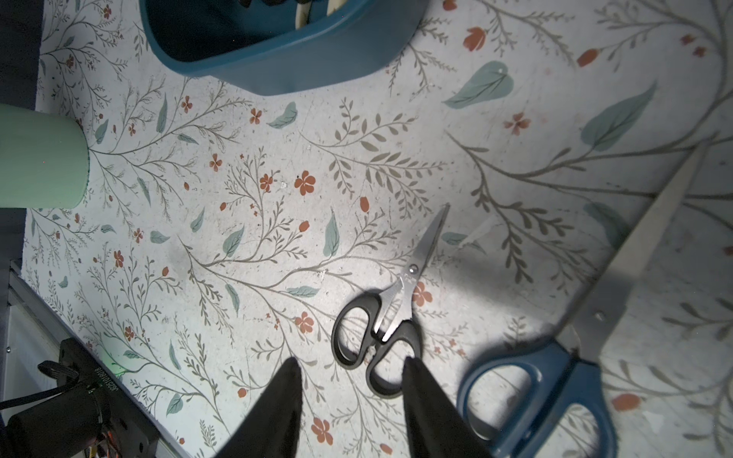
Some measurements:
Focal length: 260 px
Is 'go right' good advice for getting the gripper to the blade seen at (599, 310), judging by the camera view?

Yes.

To tow the blade further from the centre of the photo, which side of it should the rope be tied to, right or left?

Right.

